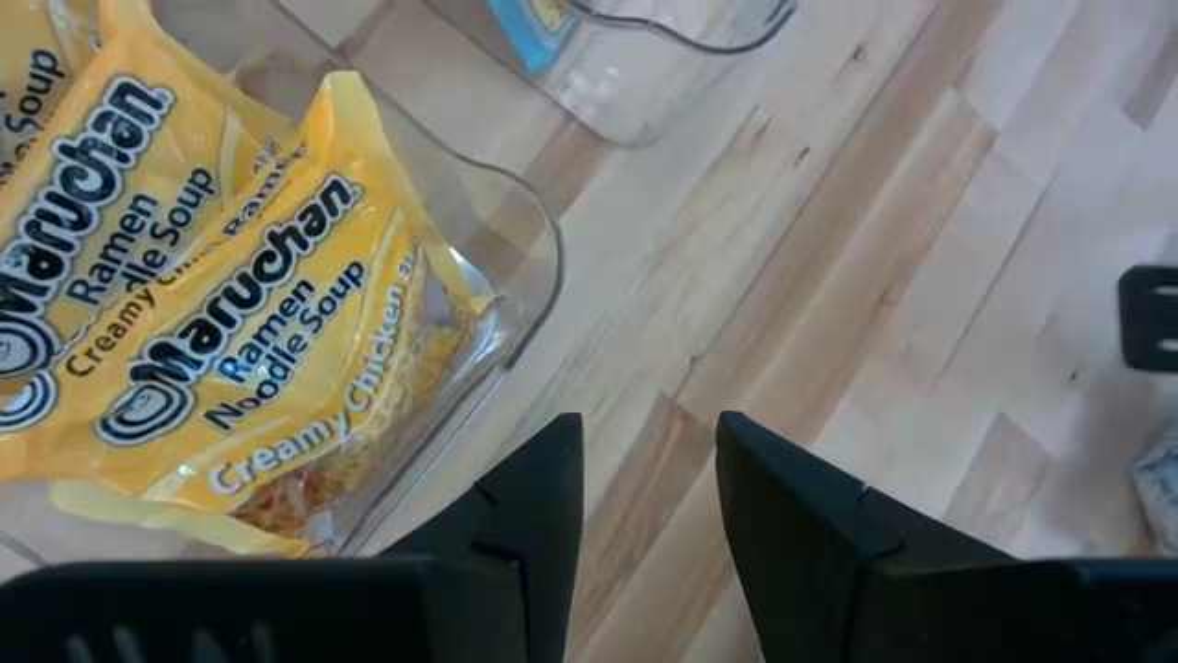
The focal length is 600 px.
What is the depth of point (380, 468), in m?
0.260
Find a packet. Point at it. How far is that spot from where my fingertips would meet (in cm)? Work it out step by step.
Where the fingertips would meet: at (649, 442), depth ≈ 11.0 cm
Packet: at (218, 411), depth ≈ 16.6 cm
Ahead = object depth − fingertip depth = 16.6 − 11.0 = 5.6 cm
Right of the fingertips ≈ -11.6 cm
Down from the fingertips ≈ 0.2 cm
Total distance = √(ahead² + right² + down²) = √(5.6² + (-11.6)² + 0.2²) = 12.9 cm
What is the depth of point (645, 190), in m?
0.307
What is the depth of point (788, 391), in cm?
31.2
